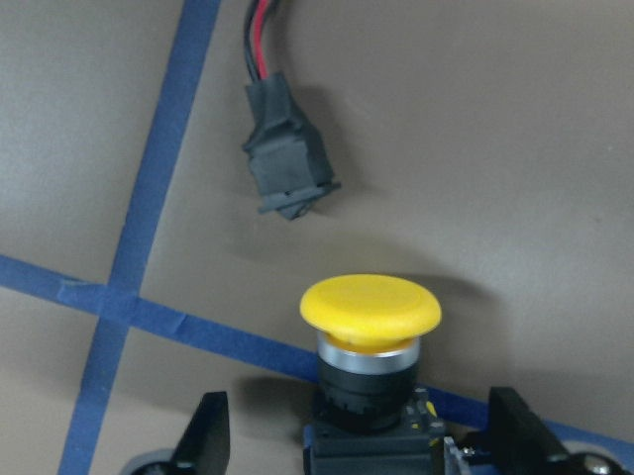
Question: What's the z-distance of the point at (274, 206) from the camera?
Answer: about 12.9 centimetres

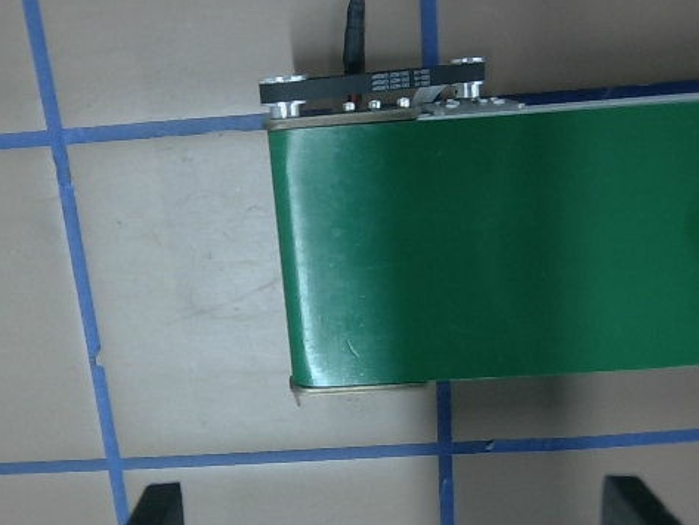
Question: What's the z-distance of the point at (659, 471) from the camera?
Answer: about 49.6 centimetres

